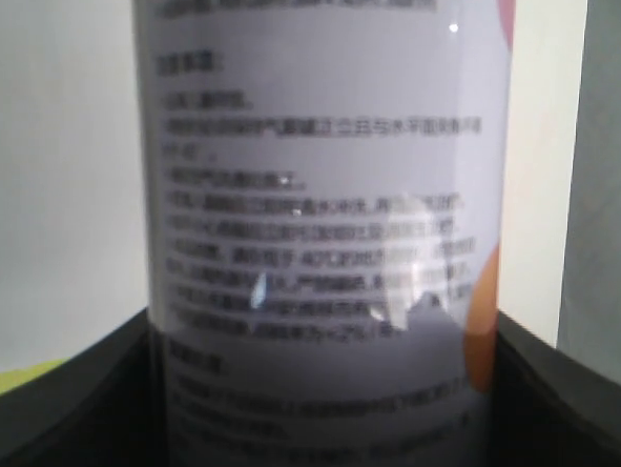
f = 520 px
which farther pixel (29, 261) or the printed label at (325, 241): pixel (29, 261)
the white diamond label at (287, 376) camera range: not in frame
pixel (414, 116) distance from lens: 0.072 m
